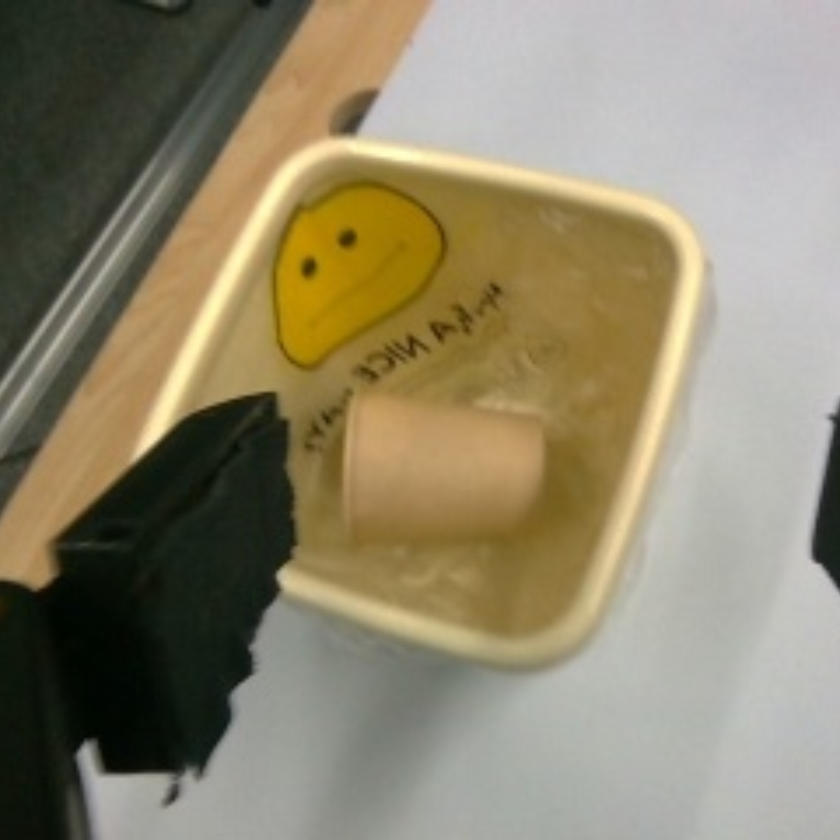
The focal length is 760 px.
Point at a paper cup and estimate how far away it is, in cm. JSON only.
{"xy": [442, 463], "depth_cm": 31.5}
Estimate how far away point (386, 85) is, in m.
0.476
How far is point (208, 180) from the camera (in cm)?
50.4
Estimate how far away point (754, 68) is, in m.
0.436
